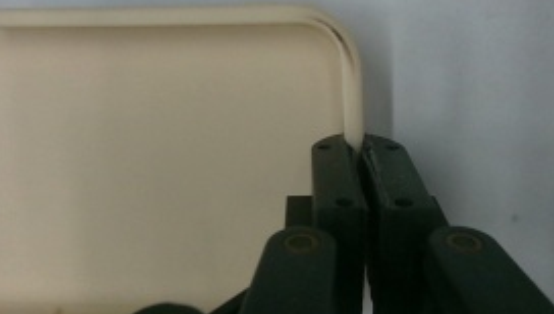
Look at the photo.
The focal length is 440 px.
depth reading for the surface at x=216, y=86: 11.3 centimeters
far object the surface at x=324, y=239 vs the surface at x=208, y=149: The surface at x=208, y=149
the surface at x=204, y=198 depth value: 12.3 centimeters
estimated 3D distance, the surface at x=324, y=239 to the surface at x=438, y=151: 5.3 centimeters
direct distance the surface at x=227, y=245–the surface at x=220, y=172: 2.1 centimeters
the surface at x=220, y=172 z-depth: 11.9 centimeters
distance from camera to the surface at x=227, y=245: 12.4 centimeters
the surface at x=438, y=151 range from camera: 10.7 centimeters
